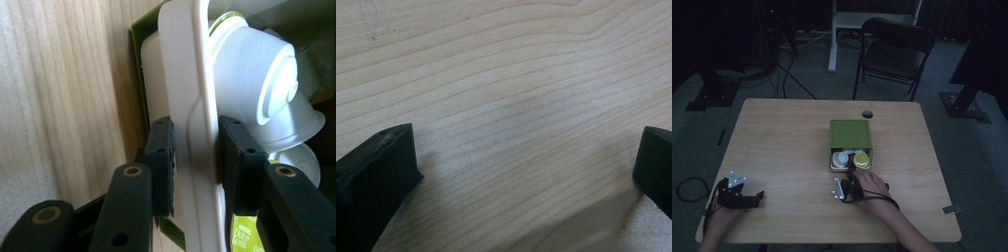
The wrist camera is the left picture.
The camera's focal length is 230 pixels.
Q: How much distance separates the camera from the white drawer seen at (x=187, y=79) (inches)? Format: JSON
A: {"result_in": 3.1}
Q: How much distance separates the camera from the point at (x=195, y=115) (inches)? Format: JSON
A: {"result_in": 3.1}
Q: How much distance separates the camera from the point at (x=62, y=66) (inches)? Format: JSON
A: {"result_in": 4.1}
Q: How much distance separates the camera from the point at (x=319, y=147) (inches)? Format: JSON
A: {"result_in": 4.9}
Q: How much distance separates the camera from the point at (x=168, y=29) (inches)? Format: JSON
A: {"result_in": 3.1}
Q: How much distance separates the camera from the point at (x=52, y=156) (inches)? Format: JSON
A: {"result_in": 3.9}
